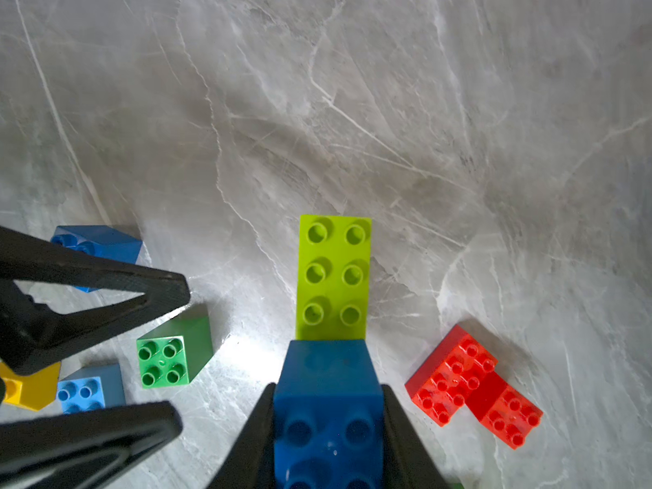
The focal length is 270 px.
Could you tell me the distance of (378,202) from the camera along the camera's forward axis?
0.701ft

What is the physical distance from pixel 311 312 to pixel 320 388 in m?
0.04

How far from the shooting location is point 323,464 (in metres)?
0.08

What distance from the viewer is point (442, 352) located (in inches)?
8.31

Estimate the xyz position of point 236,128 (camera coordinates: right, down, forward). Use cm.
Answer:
(-6.8, -8.2, 21.0)

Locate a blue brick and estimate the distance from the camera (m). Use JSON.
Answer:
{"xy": [326, 364], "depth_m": 0.097}

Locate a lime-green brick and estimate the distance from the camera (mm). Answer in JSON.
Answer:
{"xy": [335, 275], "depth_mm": 120}

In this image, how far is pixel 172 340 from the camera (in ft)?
0.59

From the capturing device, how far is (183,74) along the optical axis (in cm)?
20.7

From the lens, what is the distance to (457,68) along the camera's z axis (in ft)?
0.68

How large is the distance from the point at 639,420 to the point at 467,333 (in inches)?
6.87

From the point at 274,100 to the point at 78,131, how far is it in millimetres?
150

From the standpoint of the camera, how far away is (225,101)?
208 millimetres

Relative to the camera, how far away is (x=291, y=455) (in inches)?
3.05

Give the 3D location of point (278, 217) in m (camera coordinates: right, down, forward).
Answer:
(-0.037, -0.020, 0.214)

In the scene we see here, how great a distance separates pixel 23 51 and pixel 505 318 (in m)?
0.41
